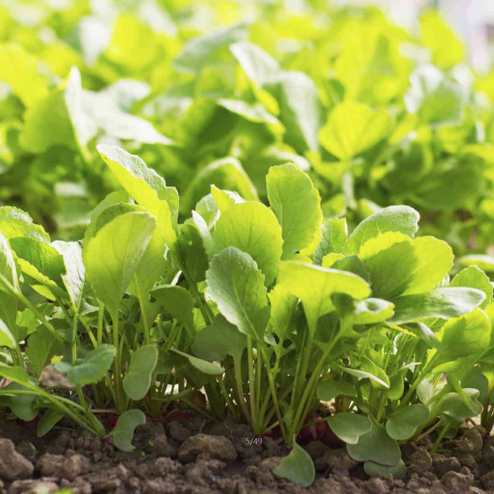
[INFO] depth at the green leaf at <149, 277> (mm): 689
[INFO] the small pebble in soil at <6, 460> depth estimate (mm): 675
